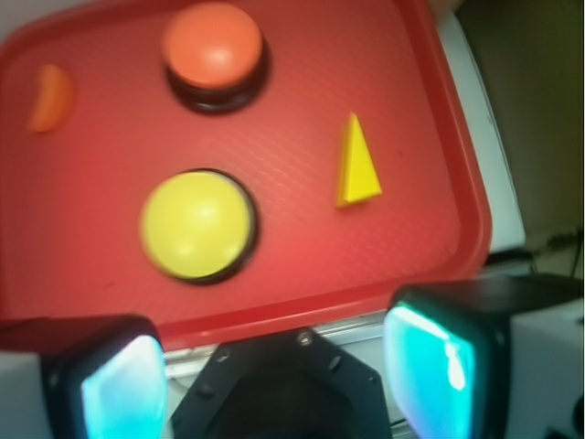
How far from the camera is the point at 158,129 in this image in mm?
265

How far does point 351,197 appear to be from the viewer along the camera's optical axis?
239mm

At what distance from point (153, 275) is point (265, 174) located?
12.9cm

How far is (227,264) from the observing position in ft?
0.748

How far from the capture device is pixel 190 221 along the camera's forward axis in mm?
226

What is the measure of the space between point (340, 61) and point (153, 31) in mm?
179

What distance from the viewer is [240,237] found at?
0.754 ft

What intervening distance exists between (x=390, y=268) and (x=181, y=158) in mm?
204

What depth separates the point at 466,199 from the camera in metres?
0.250

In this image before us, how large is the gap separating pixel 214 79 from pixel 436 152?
20.1 cm

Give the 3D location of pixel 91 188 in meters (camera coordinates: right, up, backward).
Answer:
(-0.164, 0.031, -0.260)

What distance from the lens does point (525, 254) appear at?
258 millimetres

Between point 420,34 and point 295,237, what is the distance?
21.7 centimetres

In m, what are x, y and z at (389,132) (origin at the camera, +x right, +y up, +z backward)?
(0.100, 0.082, -0.266)

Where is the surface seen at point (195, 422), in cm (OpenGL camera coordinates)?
(-6.1, -14.6, -21.4)

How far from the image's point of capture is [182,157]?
0.263 meters

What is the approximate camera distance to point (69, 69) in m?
0.269

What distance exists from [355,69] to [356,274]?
0.185m
